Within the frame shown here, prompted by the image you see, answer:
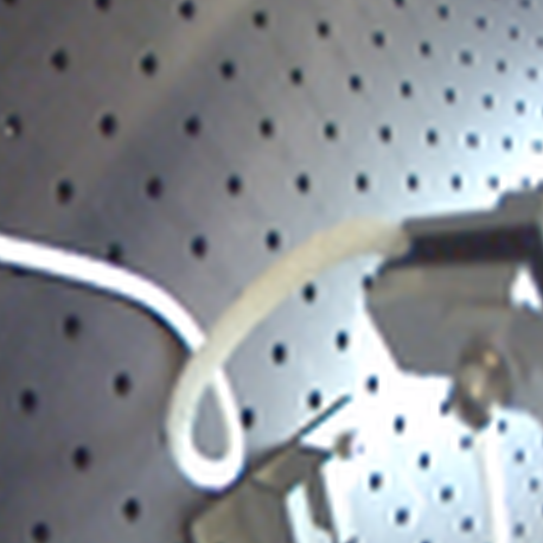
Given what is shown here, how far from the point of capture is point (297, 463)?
25.6 cm

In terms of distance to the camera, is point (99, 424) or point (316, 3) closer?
point (99, 424)

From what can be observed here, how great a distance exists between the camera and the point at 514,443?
1.210 feet

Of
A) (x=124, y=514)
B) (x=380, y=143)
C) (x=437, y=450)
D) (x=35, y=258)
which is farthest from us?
(x=437, y=450)

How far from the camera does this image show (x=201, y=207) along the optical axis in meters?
0.247

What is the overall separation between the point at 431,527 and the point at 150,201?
0.191 metres

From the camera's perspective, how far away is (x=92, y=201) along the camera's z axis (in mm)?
222

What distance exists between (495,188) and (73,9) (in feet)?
0.808

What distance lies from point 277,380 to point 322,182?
66 mm

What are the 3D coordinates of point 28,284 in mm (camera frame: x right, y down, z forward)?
(-79, 3, 208)

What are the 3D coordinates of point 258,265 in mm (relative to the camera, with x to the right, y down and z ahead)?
(-5, -2, 263)

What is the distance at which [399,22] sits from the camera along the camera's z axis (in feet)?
1.031

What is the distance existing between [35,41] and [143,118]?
0.146 ft

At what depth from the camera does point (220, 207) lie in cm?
25.2

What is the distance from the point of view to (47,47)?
213 mm

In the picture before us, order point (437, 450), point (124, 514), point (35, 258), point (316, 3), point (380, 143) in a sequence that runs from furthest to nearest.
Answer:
1. point (437, 450)
2. point (380, 143)
3. point (316, 3)
4. point (124, 514)
5. point (35, 258)

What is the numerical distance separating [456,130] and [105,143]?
0.192m

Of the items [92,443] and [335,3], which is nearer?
[92,443]

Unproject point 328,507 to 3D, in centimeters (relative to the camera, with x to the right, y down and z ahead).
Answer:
(2.2, 6.7, 24.7)

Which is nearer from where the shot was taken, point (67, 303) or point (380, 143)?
point (67, 303)

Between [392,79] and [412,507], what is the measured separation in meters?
0.155

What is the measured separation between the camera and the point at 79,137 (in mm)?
220

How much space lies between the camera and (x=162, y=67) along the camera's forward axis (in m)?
0.239
